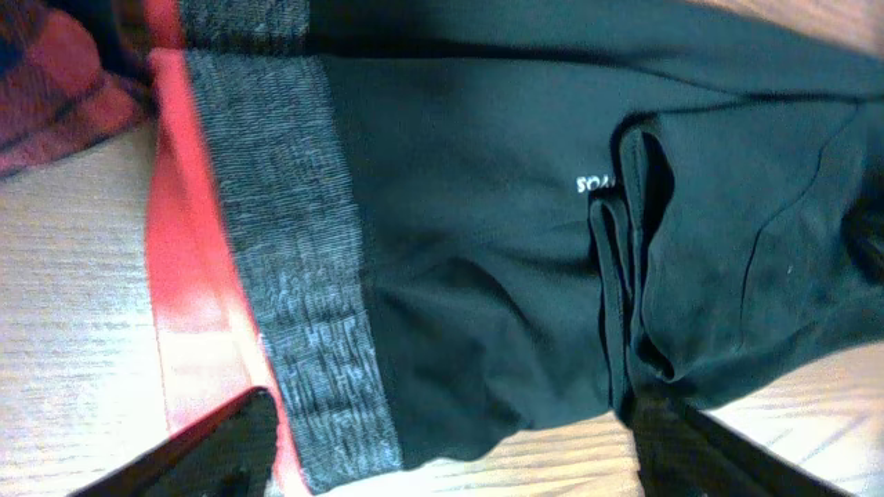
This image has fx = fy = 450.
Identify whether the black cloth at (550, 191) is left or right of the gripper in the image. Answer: That's right.
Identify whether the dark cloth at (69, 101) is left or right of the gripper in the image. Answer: That's left.
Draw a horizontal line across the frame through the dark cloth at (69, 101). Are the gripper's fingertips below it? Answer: Yes.
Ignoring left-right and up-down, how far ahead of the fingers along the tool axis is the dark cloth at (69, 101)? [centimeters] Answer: Looks like 3.1 cm.
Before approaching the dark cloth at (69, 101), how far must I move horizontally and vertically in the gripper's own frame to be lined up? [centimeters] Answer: Move 8.2 cm to the left and 5.8 cm up.
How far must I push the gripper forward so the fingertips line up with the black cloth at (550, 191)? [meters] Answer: About 0.136 m along the axis.
